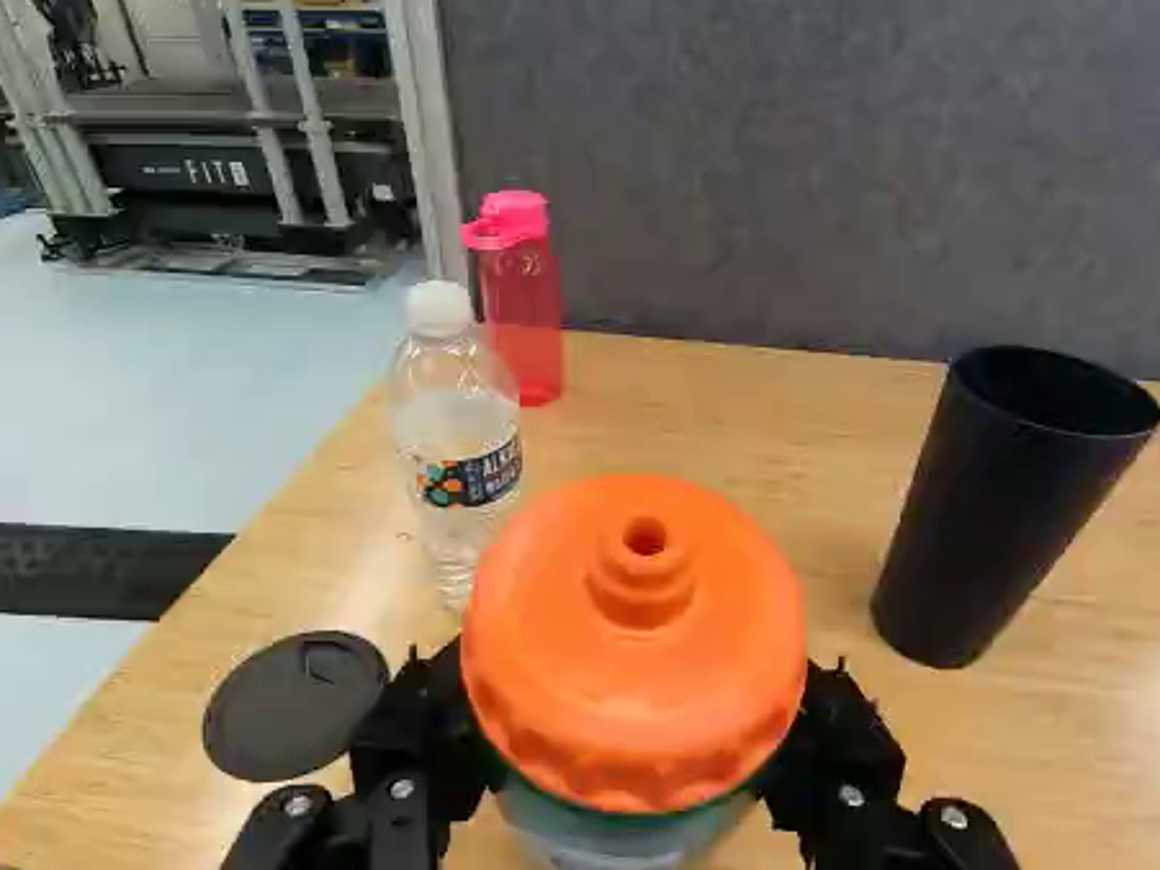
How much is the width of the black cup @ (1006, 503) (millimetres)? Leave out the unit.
81
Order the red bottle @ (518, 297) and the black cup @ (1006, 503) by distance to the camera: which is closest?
black cup
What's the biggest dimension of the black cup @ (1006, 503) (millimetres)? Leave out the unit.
179
